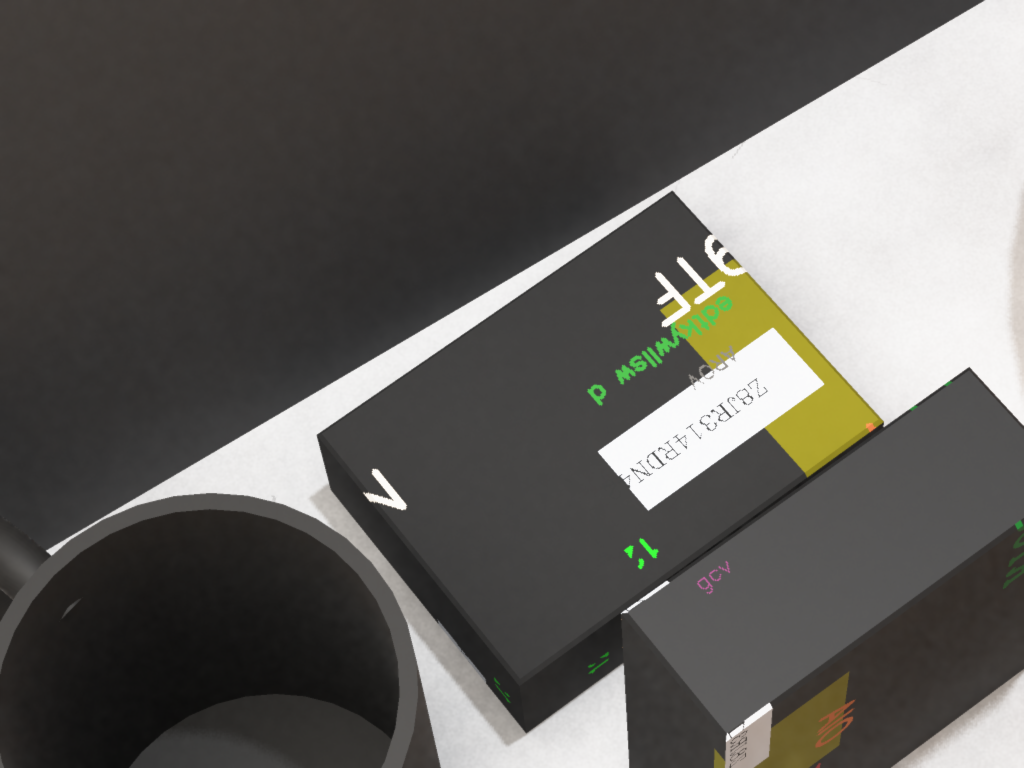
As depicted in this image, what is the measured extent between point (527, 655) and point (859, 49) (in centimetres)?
15.9

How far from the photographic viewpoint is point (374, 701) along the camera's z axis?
55.2cm

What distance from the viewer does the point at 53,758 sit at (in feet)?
1.710

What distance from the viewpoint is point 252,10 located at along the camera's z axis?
48.4 cm

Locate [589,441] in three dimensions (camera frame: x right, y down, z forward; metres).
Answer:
(0.015, 0.011, 0.565)

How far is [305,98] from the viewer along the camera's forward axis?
514 millimetres

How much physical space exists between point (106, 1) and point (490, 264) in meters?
0.159

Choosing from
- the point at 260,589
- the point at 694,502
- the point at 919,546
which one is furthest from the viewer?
the point at 694,502

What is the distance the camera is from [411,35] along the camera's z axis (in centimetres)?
51.8

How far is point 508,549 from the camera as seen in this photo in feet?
1.825

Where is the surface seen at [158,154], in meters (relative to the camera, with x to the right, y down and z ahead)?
(-0.060, -0.039, 0.502)

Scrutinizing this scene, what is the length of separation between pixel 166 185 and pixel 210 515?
5.9 cm

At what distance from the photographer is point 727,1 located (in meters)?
0.573

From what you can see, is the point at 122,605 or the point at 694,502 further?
the point at 694,502

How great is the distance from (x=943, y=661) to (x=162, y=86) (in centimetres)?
17.1

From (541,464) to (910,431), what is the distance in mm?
90

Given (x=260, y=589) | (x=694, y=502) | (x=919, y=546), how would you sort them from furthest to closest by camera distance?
(x=694, y=502) → (x=260, y=589) → (x=919, y=546)

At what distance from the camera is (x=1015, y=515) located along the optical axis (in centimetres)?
49.0

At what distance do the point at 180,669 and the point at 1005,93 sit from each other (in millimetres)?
217

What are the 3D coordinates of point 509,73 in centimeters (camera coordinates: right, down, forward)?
(0.0, -5.8, 54.7)

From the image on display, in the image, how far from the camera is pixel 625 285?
1.903ft

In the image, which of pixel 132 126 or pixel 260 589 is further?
pixel 260 589
